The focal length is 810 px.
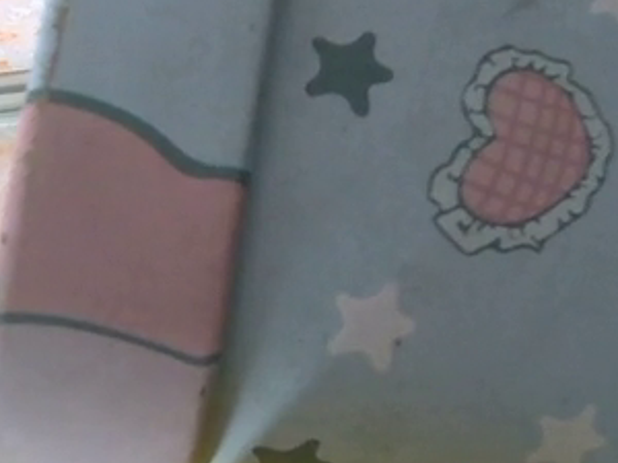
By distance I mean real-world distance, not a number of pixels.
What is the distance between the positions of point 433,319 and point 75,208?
28 millimetres

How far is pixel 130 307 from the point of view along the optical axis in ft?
0.193

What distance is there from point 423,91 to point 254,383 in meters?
0.027

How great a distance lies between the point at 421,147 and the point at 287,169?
1.1cm

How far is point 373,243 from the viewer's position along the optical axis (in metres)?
0.063

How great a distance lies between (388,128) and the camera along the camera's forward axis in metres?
0.064

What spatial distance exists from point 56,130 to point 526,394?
41mm

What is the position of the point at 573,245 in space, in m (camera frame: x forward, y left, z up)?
(0.064, -0.022, -0.001)

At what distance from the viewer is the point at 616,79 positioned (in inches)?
2.60

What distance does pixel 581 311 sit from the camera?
6.4cm

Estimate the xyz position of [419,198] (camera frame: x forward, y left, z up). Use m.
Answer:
(0.064, -0.009, 0.003)

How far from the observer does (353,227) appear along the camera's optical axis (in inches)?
2.48

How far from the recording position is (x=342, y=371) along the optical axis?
0.207 ft

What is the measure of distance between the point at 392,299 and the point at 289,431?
0.044ft

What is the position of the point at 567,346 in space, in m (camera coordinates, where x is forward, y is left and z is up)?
(0.064, -0.021, -0.010)

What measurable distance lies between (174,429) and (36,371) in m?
0.011

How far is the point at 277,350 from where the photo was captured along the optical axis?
0.063 metres

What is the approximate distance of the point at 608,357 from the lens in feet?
0.213
